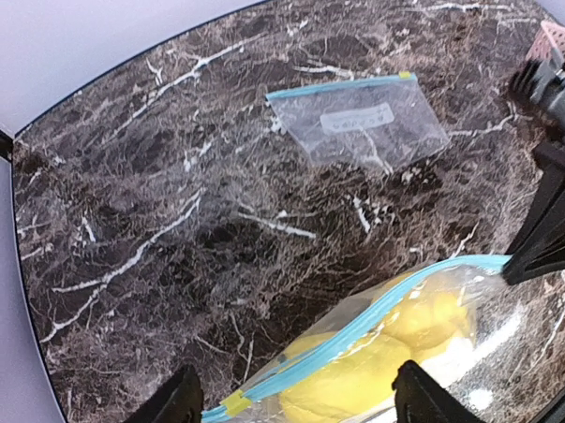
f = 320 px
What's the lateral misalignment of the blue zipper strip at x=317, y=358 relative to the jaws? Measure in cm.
1.0 centimeters right or so.
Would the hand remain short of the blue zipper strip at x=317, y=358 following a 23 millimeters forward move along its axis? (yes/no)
yes
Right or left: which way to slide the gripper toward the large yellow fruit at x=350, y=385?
Right, judging by the image.
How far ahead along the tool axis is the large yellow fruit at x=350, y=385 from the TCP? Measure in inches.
Roughly 2.0 inches.
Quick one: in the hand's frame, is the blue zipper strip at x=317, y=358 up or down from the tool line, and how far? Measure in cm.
You'd move 4.4 centimeters down.
